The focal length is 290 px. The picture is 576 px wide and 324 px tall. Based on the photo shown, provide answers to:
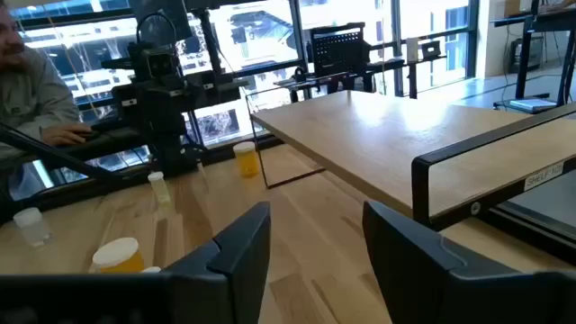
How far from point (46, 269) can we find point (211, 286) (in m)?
0.535

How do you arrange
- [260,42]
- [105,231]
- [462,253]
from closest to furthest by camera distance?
[462,253] < [105,231] < [260,42]

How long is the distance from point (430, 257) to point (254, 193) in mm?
501

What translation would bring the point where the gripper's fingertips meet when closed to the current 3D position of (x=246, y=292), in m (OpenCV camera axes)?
(-0.022, 0.012, -0.039)

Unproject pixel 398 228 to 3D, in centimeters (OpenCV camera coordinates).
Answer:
(2.9, 1.8, 8.1)

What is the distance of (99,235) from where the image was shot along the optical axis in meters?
0.497

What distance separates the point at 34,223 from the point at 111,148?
560 mm

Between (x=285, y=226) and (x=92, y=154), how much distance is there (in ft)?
2.784

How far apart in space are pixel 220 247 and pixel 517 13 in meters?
3.899

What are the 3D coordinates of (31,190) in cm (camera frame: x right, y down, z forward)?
(-61.6, 6.4, 67.7)

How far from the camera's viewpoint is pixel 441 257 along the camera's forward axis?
0.065 meters

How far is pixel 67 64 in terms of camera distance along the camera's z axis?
8.731 feet

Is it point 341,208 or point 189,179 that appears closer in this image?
point 341,208

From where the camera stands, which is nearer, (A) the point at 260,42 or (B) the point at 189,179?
(B) the point at 189,179

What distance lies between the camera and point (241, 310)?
6.7cm

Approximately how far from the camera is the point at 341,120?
373mm

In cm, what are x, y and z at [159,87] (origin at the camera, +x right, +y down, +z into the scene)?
(-24.4, -13.6, 52.8)

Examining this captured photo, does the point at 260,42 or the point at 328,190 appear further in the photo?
the point at 260,42

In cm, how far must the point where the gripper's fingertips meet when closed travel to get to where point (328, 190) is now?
40.7

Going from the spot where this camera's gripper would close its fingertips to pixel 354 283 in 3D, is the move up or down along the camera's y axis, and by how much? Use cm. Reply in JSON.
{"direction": "down", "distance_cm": 10.9}

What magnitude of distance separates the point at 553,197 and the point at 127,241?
534mm

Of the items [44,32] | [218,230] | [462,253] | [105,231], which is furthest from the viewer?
[44,32]

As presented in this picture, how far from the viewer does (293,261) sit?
14.10 inches

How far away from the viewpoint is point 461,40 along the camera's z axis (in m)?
4.050

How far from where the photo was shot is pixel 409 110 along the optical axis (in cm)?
36.6

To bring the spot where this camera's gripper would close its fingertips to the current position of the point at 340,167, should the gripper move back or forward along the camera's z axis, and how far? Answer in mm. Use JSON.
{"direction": "forward", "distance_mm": 130}

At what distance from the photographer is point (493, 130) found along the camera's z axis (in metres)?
0.164
